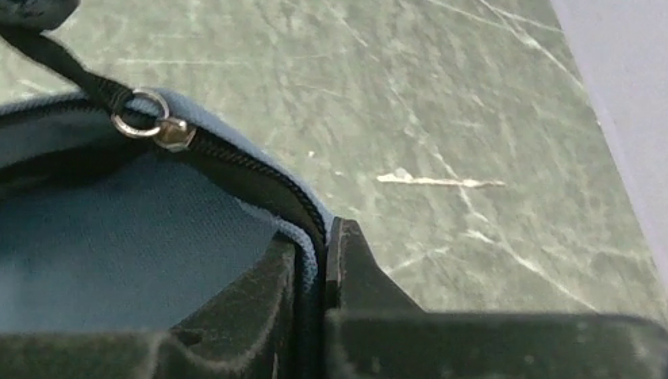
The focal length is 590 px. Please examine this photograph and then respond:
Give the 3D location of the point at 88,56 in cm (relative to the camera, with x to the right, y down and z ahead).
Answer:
(-16.3, -8.9, 38.9)

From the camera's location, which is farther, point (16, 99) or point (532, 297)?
point (532, 297)

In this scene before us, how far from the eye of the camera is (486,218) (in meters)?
0.43

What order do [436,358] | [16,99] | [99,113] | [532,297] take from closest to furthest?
[436,358] → [99,113] → [16,99] → [532,297]

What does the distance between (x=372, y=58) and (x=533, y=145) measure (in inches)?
5.86

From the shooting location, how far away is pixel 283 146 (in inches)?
15.83

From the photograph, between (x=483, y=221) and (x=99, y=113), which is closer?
(x=99, y=113)

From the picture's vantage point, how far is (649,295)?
17.29 inches

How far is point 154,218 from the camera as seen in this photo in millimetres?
172

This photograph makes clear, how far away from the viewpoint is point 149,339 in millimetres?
34

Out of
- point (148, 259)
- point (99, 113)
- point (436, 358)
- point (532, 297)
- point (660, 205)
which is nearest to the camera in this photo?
point (436, 358)

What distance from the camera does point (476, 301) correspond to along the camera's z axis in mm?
394

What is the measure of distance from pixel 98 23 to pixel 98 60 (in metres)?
0.03

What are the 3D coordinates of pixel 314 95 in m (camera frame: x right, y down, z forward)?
(-0.014, -0.069, 0.429)

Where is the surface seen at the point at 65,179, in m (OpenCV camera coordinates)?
(-0.082, -0.003, 0.181)

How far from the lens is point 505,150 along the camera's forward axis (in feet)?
1.51

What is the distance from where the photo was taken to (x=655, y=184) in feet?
1.52

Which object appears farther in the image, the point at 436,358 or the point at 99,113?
the point at 99,113

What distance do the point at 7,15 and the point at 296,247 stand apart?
7.8 cm

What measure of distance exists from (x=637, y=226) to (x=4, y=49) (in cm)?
47.9

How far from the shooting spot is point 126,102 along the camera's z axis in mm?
141

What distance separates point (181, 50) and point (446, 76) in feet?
0.69

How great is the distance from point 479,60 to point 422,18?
0.06 metres
